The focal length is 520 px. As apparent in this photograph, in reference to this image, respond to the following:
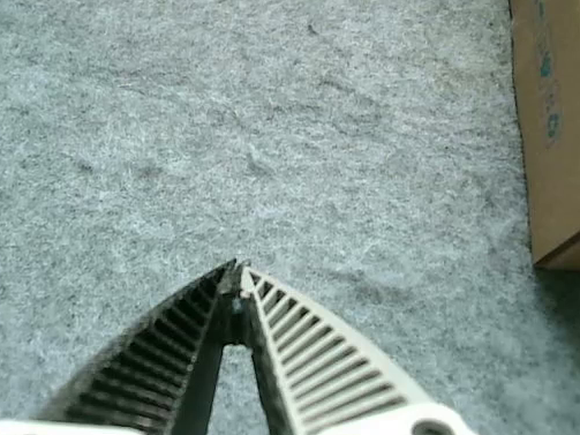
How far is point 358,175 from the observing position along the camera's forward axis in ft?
0.611

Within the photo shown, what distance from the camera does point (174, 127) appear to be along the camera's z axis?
0.196 m

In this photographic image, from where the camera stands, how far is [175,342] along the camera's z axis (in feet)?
0.339

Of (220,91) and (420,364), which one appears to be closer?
(420,364)

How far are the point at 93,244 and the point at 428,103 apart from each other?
0.434ft

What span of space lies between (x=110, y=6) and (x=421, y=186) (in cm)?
15.3

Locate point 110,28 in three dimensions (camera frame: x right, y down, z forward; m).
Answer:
(-0.076, -0.080, 0.216)

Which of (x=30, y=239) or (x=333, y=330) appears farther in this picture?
(x=30, y=239)

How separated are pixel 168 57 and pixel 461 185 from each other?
12.5 centimetres

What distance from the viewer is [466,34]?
0.211 meters

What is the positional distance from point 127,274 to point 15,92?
0.308ft

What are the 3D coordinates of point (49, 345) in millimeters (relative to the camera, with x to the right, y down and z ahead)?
(-77, 41, 165)

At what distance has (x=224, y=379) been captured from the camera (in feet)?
0.524

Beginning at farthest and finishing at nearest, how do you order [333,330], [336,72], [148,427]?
[336,72]
[333,330]
[148,427]

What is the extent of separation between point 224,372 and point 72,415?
0.081 metres

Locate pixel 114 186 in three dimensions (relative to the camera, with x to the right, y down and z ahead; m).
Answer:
(-0.064, -0.011, 0.187)

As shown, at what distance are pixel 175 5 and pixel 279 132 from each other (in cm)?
7.9

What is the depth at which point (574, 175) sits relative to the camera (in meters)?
0.150

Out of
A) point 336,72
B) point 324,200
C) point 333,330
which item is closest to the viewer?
point 333,330

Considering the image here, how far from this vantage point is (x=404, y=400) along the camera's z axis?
0.284 ft

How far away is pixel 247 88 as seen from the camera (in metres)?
0.203

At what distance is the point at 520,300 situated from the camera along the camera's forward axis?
0.168 meters

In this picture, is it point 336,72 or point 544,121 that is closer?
point 544,121
